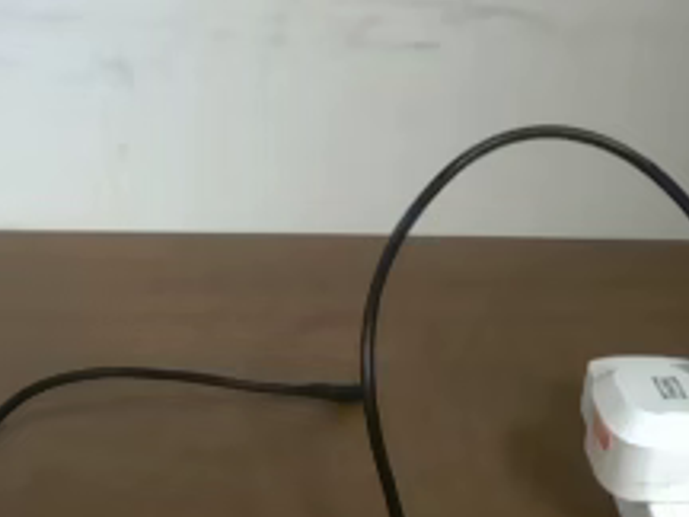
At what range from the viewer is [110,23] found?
58.3cm

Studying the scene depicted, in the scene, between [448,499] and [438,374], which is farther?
[438,374]

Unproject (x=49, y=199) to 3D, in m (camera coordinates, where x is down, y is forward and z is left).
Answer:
(-0.034, 0.623, 0.177)

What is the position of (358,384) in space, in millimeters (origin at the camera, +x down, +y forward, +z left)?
(59, 475, -6)

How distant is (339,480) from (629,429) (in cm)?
11.9

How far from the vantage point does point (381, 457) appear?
41.2cm

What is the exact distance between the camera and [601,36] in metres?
0.59

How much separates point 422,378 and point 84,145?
0.26 m

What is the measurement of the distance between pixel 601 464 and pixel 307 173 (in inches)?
11.98

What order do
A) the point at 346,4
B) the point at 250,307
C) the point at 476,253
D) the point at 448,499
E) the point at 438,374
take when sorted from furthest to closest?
the point at 476,253 > the point at 346,4 > the point at 250,307 > the point at 438,374 > the point at 448,499

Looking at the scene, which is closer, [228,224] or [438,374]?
[438,374]

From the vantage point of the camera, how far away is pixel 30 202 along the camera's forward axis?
0.62m

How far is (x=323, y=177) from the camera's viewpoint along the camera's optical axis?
62.3 centimetres

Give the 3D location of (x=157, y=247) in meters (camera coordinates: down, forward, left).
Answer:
(-0.006, 0.611, 0.110)

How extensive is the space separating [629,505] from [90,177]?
382mm

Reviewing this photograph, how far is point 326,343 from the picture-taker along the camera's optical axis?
1.689ft

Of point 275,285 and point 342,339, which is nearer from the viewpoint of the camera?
point 342,339

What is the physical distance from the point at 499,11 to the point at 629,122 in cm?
10.3

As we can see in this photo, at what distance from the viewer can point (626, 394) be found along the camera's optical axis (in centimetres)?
36.7

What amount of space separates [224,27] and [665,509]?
0.36 metres

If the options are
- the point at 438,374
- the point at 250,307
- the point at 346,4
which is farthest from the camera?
the point at 346,4

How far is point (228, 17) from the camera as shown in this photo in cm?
58.3

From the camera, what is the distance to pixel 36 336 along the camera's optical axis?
0.51 meters
